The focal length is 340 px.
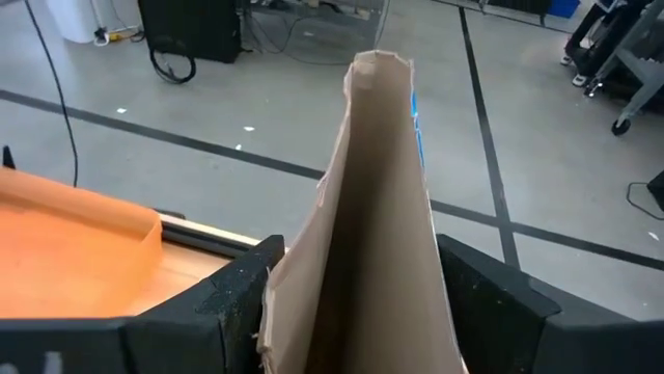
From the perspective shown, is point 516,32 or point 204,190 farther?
point 516,32

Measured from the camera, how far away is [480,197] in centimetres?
181.8

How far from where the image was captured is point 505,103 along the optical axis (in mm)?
2624

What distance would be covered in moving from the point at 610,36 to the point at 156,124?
366.9cm

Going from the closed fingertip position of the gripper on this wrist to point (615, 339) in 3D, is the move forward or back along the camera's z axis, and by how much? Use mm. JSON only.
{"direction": "back", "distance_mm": 63}

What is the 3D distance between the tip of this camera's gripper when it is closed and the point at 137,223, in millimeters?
394

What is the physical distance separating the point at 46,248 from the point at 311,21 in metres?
3.099

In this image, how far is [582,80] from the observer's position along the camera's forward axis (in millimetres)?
3064

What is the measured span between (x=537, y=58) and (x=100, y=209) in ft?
13.263

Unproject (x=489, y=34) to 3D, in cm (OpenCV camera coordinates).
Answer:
(176.0, -170.1, 367.1)

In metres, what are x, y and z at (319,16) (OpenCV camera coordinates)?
(-0.085, -1.436, 2.775)

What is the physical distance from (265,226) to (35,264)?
42.79 inches

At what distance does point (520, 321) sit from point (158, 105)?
221.0 cm

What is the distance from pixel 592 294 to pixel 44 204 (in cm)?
191.0

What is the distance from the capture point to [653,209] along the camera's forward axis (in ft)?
6.441

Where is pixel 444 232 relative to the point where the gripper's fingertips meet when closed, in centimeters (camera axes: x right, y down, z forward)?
(54.2, 18.6, 150.2)

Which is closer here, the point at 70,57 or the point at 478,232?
the point at 478,232

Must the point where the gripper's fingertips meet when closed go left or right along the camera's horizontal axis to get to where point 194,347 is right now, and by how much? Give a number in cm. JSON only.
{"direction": "left", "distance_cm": 3.0}

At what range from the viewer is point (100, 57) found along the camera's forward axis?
2.213 m

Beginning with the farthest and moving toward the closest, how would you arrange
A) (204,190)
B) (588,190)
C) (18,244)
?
(588,190)
(204,190)
(18,244)

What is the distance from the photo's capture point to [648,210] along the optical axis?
1.949m

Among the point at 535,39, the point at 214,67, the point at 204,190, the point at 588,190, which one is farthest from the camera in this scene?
the point at 535,39

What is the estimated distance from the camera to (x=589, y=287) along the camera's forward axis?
4.916 feet

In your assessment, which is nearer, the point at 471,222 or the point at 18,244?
the point at 18,244

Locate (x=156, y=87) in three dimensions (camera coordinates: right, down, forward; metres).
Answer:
(-1.071, -0.629, 2.067)

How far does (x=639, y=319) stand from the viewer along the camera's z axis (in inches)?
55.75

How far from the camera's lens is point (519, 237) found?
1.648 meters
